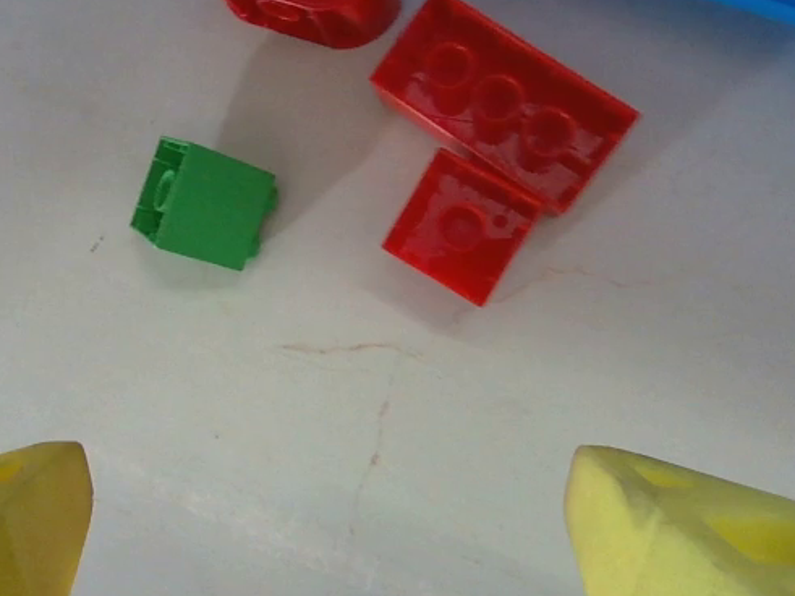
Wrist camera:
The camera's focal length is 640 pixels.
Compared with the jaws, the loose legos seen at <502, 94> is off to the right.
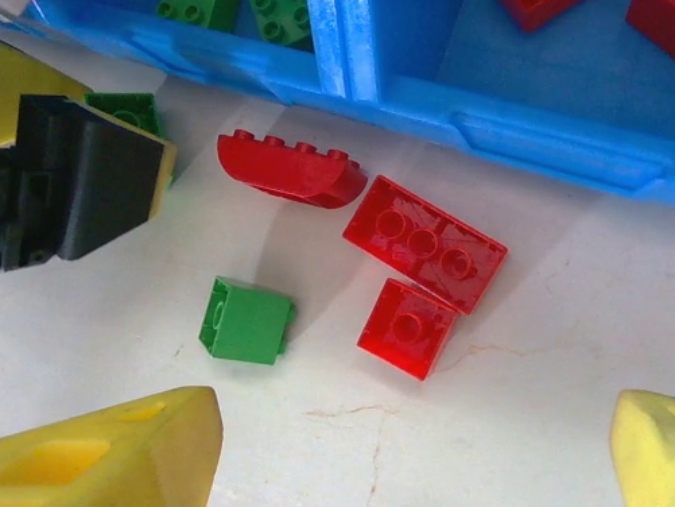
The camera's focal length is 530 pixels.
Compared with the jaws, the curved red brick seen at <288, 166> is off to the left.
